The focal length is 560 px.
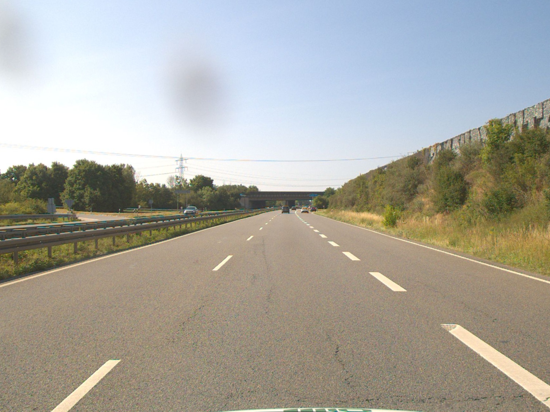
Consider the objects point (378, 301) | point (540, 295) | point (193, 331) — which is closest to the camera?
point (193, 331)

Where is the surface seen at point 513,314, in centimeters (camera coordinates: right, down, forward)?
(344, 149, 789)

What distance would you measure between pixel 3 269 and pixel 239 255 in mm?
6707

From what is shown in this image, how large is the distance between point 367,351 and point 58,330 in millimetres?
3904

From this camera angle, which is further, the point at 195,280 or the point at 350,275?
the point at 350,275

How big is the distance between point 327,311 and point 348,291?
1971 millimetres

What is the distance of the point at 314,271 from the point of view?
1351cm

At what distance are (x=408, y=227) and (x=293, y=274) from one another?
18.2 meters

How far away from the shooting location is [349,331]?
270 inches

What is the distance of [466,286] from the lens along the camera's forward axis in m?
10.8

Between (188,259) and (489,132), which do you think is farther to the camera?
(489,132)

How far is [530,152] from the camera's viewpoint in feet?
93.0

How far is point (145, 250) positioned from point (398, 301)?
13335mm

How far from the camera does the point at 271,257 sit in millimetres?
17052

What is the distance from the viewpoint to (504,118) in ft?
110

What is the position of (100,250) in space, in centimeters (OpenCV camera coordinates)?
(-624, 151, 2022)

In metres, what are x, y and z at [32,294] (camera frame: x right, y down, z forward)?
(-4.27, 1.49, 9.98)

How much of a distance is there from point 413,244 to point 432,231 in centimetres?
493

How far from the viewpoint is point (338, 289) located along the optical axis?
10520 mm

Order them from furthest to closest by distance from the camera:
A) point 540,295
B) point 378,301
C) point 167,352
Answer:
point 540,295 > point 378,301 > point 167,352

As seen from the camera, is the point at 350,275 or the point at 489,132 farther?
the point at 489,132

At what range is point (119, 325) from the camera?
24.3 feet

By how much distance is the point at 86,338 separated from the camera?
6.54 metres
